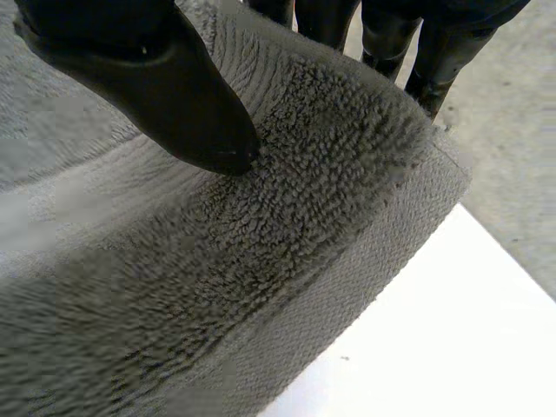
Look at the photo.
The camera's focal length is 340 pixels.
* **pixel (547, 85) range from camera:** 39.1 cm.
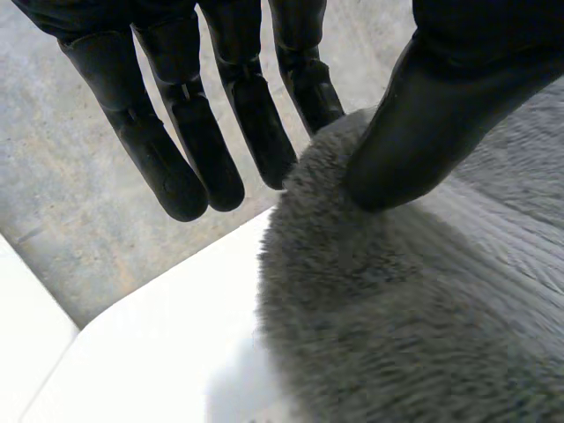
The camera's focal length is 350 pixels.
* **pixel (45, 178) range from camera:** 43.8 cm.
